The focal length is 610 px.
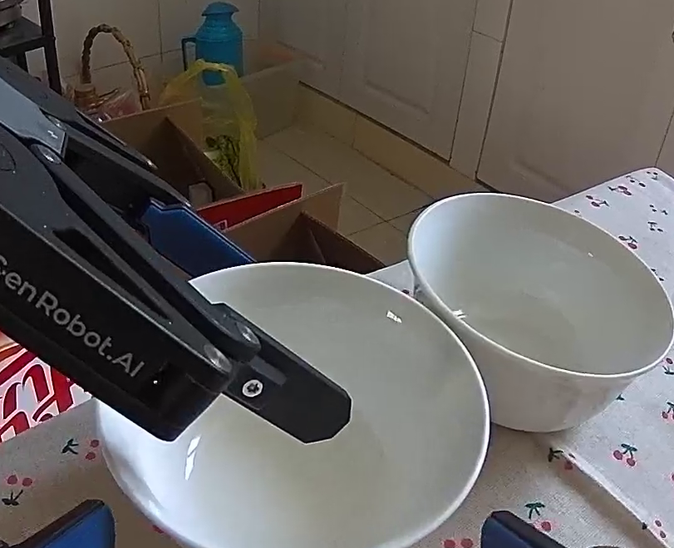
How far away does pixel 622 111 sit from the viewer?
101.1 centimetres

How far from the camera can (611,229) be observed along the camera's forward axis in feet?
1.19

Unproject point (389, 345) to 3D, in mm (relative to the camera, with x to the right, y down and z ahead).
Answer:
(17, 23, 201)

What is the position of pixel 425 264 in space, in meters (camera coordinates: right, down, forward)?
(0.034, -0.004, 0.241)

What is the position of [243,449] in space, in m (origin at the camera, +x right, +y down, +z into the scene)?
(-0.030, 0.056, 0.193)

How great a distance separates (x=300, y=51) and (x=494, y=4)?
68.7 centimetres

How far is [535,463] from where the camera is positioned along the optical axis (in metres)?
0.22

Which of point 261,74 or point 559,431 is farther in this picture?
point 261,74

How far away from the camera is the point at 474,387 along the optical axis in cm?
17.7

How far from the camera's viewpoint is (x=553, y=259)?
265 millimetres

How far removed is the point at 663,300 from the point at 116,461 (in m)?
0.21

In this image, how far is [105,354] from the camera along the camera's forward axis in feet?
0.34

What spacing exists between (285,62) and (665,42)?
105.6cm

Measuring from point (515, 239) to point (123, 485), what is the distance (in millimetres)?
196

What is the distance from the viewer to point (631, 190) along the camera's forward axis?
41.1cm

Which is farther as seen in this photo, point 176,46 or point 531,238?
point 176,46

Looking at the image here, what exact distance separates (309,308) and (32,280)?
123 mm

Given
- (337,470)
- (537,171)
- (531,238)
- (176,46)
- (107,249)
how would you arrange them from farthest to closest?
(176,46)
(537,171)
(531,238)
(337,470)
(107,249)

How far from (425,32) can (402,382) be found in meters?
1.27

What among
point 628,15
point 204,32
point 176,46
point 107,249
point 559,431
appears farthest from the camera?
point 176,46

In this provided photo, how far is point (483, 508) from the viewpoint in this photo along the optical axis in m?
0.20

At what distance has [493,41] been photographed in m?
1.18

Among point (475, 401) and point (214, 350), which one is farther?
point (475, 401)
